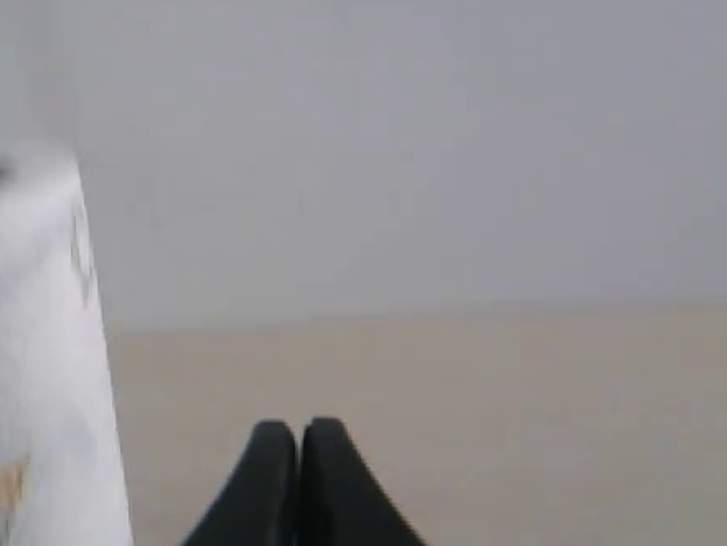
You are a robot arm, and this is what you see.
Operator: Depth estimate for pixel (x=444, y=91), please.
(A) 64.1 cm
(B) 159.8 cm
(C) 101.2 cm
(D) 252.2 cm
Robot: A
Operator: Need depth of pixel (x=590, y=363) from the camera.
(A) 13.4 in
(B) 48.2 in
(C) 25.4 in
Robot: C
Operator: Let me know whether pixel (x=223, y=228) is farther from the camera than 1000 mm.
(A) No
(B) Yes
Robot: A
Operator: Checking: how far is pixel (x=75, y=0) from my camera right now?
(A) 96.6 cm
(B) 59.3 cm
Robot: B
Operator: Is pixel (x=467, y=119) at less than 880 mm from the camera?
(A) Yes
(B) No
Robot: A
